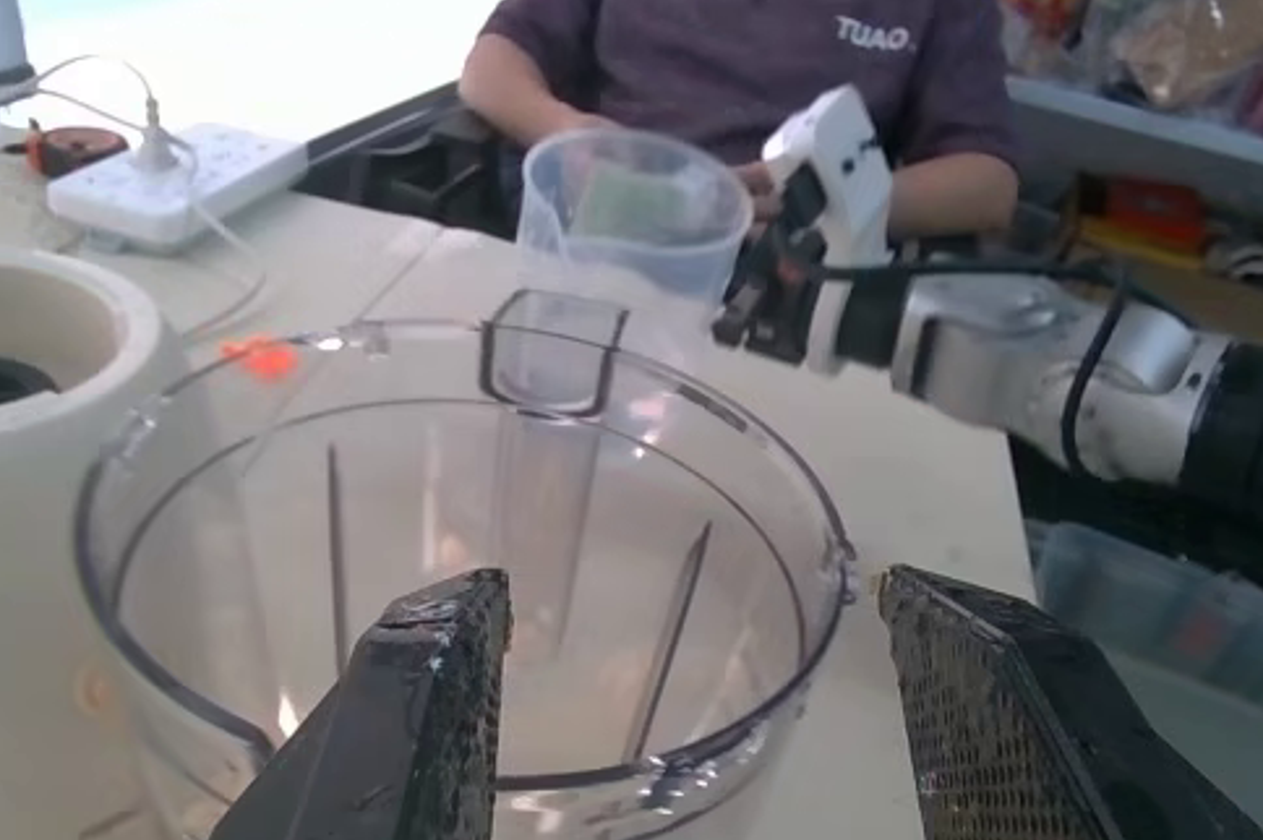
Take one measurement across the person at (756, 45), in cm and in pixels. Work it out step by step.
Actual size ≈ 53.3 cm
Opposite edges: (494, 7), (1006, 82)
Size in the image = √((1006 - 494)² + (82 - 7)²) = 517 px
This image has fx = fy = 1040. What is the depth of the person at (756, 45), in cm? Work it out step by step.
Distance from the camera = focal length · actual size / size in the image = 1040 · 53.3 / 517 = 107.2 cm
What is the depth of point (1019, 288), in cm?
40.4
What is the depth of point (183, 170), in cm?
68.9
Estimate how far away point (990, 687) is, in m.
0.08
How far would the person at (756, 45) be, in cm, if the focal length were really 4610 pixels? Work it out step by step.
Distance from the camera = focal length · actual size / size in the image = 4610 · 53.3 / 517 = 475.3 cm
